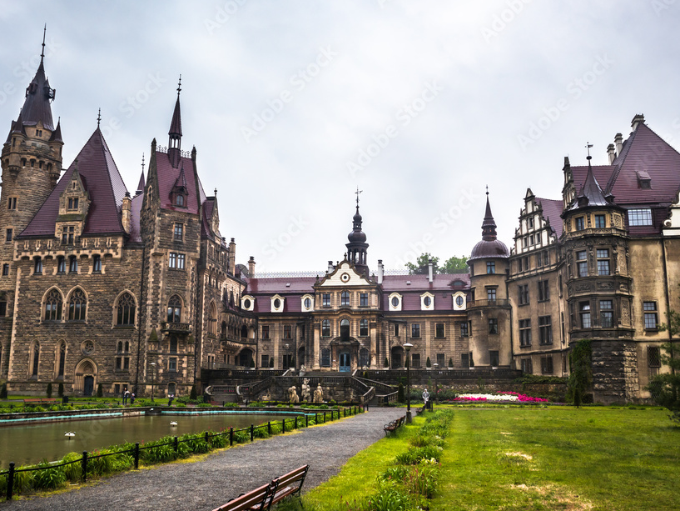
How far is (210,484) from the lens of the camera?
1315 cm

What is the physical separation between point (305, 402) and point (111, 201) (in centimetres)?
3026

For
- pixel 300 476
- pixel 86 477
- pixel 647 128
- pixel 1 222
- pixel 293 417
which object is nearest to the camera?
pixel 300 476

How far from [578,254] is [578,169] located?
1003 cm

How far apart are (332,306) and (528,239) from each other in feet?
72.5

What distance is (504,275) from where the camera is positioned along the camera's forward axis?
58.6 m

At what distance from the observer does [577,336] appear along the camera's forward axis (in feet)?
139

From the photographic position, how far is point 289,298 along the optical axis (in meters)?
71.0

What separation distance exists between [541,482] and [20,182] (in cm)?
6206

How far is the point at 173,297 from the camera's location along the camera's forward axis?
181 feet

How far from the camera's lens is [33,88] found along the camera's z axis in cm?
6277

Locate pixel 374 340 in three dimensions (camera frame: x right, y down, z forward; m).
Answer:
(3.74, 9.13, 62.65)

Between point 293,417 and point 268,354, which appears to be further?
point 268,354

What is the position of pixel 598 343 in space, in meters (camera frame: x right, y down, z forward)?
(18.21, 6.22, 41.13)

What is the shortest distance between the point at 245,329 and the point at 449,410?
1595 inches

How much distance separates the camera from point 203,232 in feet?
197

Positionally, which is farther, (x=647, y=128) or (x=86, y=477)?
(x=647, y=128)

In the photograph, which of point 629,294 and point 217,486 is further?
point 629,294

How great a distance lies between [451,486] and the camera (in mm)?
12190

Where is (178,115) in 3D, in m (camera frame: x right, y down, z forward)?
(-17.64, -15.24, 63.82)

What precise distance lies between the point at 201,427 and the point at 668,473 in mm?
21636

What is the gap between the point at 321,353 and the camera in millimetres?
63540

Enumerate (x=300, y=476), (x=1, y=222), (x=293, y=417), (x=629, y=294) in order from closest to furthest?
(x=300, y=476) → (x=293, y=417) → (x=629, y=294) → (x=1, y=222)
